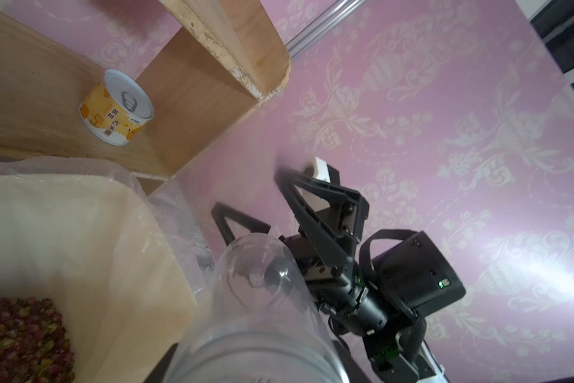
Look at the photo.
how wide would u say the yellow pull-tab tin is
about 9.4 centimetres
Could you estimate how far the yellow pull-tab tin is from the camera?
about 32.5 centimetres
